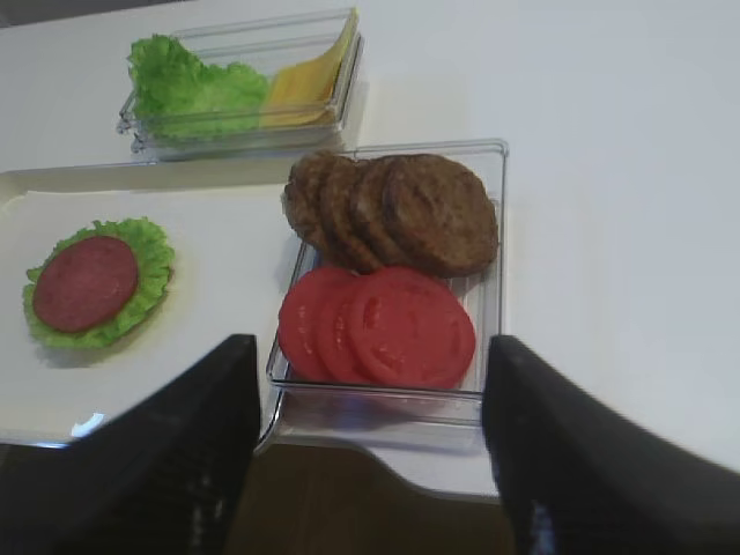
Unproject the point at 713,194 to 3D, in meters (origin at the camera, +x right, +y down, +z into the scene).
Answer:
(0.230, -0.044, 0.385)

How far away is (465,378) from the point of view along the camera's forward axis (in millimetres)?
333

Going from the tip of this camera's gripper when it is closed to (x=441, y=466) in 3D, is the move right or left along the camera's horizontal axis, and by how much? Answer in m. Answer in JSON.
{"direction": "right", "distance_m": 0.038}

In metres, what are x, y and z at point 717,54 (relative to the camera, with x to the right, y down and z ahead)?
(0.281, -0.168, 0.465)

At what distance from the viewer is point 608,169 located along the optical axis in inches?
16.44

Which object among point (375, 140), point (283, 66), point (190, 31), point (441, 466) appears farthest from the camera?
point (190, 31)

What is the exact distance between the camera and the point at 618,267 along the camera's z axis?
366mm

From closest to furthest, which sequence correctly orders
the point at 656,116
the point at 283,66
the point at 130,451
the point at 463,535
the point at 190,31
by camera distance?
the point at 130,451 < the point at 656,116 < the point at 283,66 < the point at 190,31 < the point at 463,535

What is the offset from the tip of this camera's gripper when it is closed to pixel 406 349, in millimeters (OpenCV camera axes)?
(20, 27, 204)

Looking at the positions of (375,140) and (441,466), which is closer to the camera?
(441,466)

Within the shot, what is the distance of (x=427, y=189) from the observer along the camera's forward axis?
1.225 feet

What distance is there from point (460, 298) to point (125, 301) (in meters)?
0.24

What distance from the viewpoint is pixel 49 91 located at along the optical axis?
665mm

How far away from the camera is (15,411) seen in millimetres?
399

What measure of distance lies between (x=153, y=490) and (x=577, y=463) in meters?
0.05

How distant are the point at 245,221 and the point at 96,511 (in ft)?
1.39

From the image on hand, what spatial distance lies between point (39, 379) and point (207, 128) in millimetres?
230

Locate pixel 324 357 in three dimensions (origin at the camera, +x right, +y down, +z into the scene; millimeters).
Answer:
(-28, 56, 321)

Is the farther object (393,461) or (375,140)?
(375,140)

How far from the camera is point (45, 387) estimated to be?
15.97 inches

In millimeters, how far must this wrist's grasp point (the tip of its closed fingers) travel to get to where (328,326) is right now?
212

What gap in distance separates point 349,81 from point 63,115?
360mm

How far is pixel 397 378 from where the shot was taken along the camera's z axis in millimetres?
313

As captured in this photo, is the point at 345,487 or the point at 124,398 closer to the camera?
the point at 124,398

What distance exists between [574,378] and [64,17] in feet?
2.84

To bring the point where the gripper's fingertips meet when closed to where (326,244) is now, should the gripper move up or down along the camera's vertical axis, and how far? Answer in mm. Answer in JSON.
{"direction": "up", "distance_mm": 35}

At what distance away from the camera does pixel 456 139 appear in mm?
474
